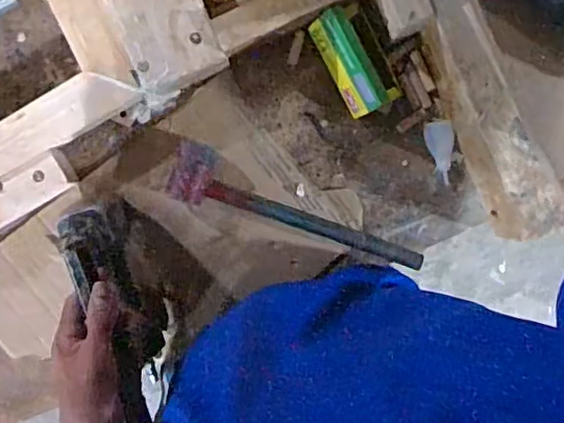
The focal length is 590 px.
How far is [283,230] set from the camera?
28.82 inches

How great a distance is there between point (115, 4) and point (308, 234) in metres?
0.34

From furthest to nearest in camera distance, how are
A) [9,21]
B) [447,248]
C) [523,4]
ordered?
[447,248] > [9,21] > [523,4]

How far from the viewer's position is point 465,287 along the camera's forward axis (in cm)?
149.3

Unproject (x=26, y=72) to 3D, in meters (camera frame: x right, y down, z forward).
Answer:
(-0.305, -0.166, 0.711)

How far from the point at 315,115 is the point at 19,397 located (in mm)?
507

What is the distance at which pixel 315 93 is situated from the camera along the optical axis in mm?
720

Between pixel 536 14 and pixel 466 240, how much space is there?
102.0cm

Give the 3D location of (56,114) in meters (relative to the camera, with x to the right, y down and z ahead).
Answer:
(-0.254, -0.110, 0.670)

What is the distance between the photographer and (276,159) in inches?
28.66

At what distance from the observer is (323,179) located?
2.400ft

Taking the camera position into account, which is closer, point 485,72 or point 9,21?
point 485,72

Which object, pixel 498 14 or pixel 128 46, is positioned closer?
pixel 498 14

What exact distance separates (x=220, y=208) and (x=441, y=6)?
1.100 ft

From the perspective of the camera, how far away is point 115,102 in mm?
670

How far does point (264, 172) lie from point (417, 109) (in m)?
0.20

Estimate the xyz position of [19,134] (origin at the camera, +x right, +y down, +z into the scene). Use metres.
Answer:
(-0.295, -0.086, 0.667)

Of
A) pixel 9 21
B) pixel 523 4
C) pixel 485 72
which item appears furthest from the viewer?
pixel 9 21

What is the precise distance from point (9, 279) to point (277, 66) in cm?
41.6

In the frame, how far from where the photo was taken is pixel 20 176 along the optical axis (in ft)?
2.20

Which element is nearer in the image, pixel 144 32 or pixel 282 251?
pixel 144 32

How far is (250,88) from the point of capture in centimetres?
71.4

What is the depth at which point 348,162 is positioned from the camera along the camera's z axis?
0.73 m
